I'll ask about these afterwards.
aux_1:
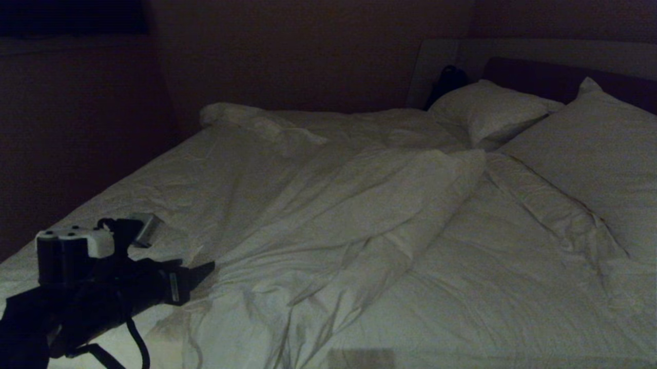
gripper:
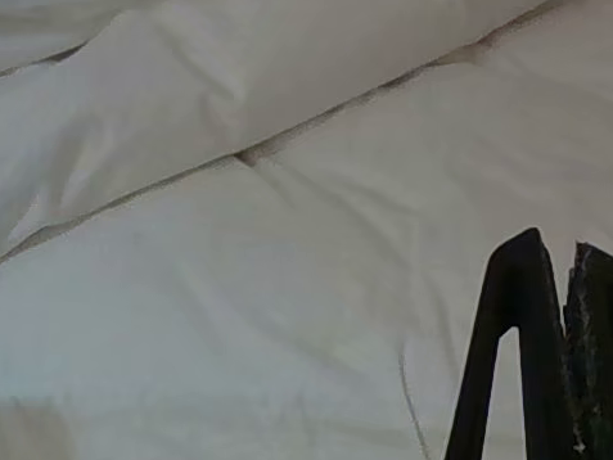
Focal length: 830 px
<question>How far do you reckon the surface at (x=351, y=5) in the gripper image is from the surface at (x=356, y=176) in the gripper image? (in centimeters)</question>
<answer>11.7</answer>
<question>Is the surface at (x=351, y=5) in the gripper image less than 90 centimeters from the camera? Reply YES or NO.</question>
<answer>YES</answer>
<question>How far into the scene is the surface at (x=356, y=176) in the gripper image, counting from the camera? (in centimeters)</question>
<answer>51.6</answer>
